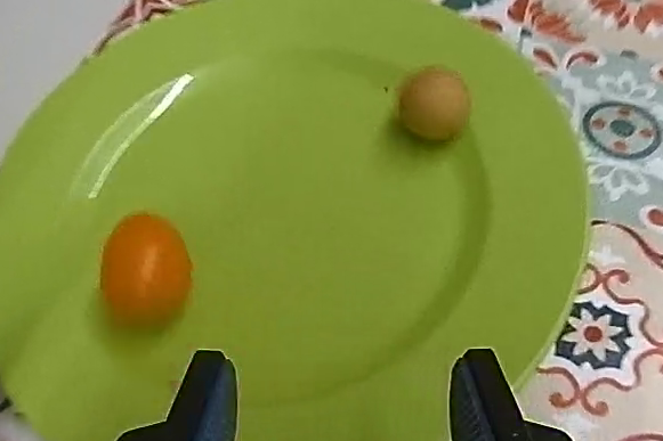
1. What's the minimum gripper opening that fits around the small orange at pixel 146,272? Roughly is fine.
roughly 3 cm
